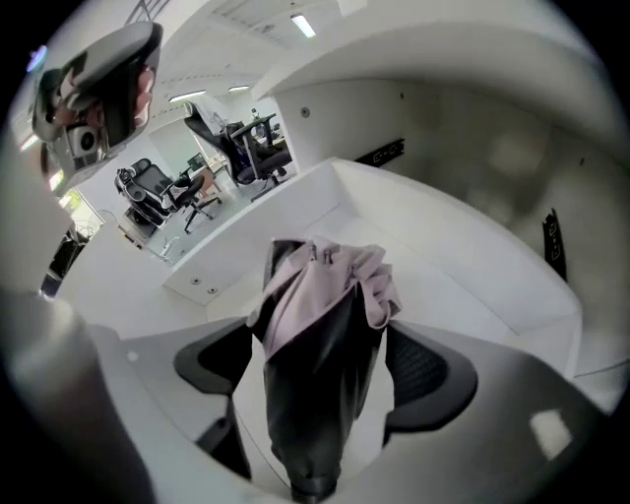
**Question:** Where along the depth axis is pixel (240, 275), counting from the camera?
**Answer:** about 36.5 centimeters

